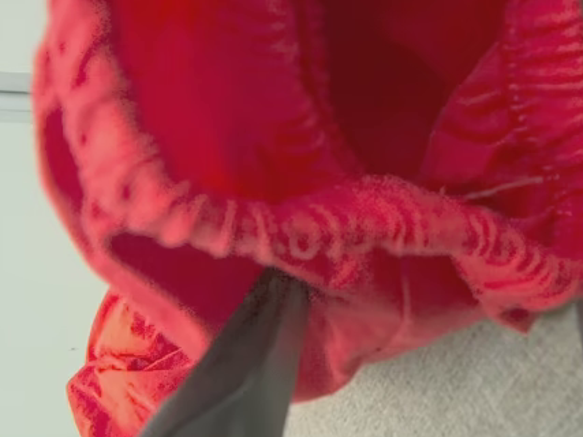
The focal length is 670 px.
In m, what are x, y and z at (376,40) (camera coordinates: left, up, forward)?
(-0.015, 0.033, 0.122)

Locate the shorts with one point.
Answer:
[322,8]

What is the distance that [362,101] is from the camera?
122 mm

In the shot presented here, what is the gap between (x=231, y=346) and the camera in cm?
8.9

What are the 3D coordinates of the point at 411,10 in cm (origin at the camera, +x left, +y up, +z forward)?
(-2.2, 3.8, 12.0)

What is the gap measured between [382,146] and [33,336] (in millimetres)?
1110

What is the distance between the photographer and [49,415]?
1.29 meters

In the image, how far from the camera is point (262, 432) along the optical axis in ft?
0.28

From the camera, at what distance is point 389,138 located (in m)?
0.12

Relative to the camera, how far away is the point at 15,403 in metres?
1.25

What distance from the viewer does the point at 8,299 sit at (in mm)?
1064

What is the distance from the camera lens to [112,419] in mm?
457
